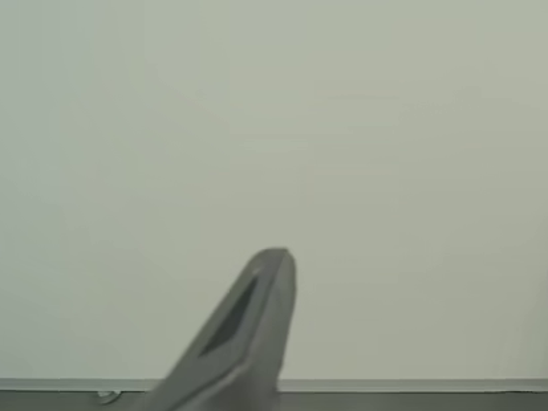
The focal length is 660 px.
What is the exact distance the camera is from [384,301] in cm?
78.2

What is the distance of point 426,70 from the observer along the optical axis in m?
0.66

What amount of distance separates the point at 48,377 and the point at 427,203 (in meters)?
0.60

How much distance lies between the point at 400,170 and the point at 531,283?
0.20 meters

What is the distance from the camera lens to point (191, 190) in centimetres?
79.2

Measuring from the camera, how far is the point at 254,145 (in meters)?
0.75

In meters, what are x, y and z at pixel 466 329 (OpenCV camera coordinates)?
(0.234, 0.153, 0.766)

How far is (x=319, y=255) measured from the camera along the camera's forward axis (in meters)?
0.78

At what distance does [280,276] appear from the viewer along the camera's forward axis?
0.10 m

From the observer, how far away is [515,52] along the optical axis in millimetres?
628

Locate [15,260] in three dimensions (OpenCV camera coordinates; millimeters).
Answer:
(-324, 72, 904)

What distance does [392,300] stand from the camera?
30.60 inches

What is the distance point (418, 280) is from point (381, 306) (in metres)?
0.06

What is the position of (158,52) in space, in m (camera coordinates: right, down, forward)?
(-0.120, -0.164, 0.734)

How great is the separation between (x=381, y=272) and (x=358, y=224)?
0.07 m

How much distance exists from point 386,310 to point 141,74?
39.1 centimetres

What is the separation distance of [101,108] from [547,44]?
1.616 feet

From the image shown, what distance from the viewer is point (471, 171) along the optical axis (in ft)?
2.26
